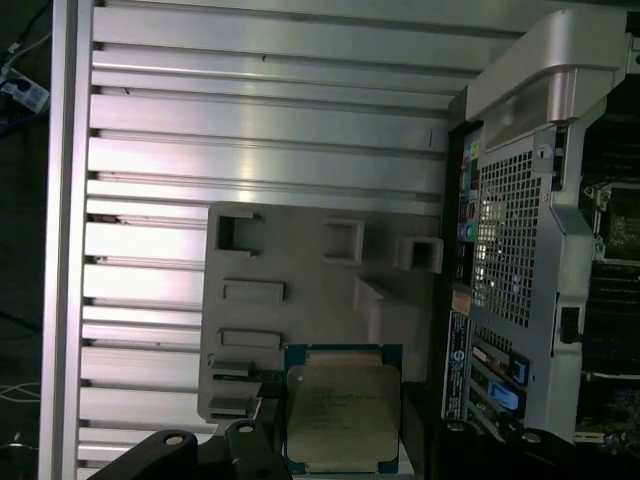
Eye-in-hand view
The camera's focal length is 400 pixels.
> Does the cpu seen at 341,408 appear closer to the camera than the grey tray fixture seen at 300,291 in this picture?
Yes
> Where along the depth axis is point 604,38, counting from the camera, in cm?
Roughly 20.5 cm.
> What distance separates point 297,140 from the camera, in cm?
About 37.1 cm from the camera.
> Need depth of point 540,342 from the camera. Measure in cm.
I'd estimate 22.4 cm.
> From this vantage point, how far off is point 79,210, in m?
The depth is 0.367 m.
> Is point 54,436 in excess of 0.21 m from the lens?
Yes
